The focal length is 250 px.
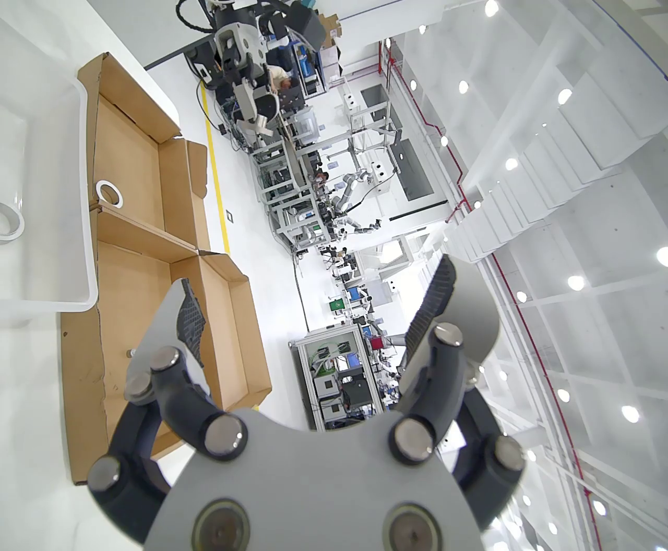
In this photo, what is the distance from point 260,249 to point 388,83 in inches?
216.84

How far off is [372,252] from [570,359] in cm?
418.0

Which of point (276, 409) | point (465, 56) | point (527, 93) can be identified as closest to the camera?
point (276, 409)

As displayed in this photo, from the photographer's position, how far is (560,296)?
363.9cm

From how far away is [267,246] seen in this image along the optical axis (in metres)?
3.38

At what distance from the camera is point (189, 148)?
64.1 cm

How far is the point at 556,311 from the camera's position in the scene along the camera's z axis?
12.752ft

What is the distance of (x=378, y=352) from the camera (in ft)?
10.96

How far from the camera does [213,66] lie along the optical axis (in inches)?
109.62

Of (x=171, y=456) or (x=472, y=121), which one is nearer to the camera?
(x=171, y=456)

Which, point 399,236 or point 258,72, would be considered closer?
point 258,72

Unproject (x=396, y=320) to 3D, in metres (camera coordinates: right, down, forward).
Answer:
(1.748, 1.341, 6.018)

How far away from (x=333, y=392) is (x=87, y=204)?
3.04 meters

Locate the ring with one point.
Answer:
[110,193]

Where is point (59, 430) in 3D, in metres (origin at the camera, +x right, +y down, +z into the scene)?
(-0.283, 0.177, 0.246)

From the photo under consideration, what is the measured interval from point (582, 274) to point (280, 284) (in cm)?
422.6

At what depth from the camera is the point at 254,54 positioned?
347 millimetres

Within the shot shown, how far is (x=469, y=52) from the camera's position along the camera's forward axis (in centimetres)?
371.3
